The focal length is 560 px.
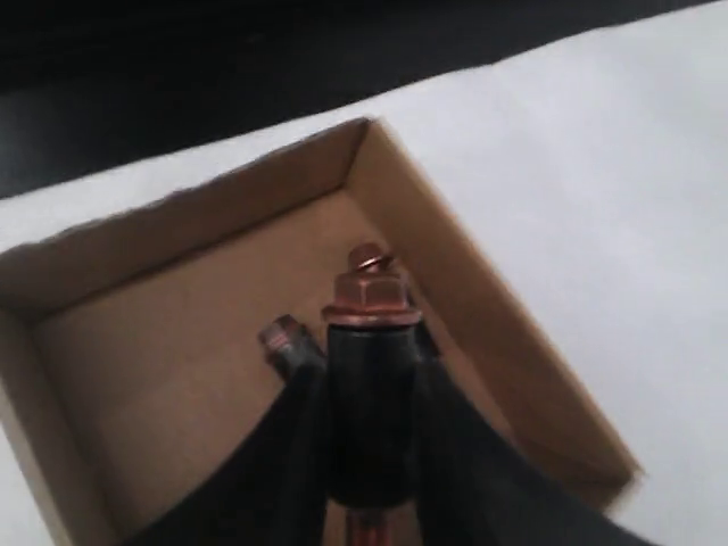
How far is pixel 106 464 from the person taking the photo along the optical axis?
218mm

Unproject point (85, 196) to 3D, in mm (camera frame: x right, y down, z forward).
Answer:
(-129, -24, 262)

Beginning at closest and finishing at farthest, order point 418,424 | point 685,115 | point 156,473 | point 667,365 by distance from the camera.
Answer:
point 418,424 → point 156,473 → point 667,365 → point 685,115

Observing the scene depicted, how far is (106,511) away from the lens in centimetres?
21.1

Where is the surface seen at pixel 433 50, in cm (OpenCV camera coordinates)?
(4.4, -12.7, 36.2)

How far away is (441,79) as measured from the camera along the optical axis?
333 millimetres

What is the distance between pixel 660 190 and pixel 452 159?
13.4 cm

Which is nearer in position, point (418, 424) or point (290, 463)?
point (290, 463)

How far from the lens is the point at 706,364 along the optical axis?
0.953 feet

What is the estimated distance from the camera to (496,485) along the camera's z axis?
0.239 ft

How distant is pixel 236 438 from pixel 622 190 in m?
0.25

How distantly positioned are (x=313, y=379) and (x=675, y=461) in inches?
9.07

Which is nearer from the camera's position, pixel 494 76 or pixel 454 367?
pixel 454 367

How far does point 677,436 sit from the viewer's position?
0.879ft

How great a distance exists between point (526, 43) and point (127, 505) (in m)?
0.35

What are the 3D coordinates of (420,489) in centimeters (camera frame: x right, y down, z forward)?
(1.0, 4.5, 10.5)

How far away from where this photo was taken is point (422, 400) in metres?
0.10

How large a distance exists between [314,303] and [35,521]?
0.442 ft

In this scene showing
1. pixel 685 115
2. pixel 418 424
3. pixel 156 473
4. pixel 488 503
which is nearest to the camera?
pixel 488 503

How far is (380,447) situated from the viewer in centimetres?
10.3

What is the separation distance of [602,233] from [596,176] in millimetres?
38

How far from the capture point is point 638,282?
301mm

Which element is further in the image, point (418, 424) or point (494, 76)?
point (494, 76)
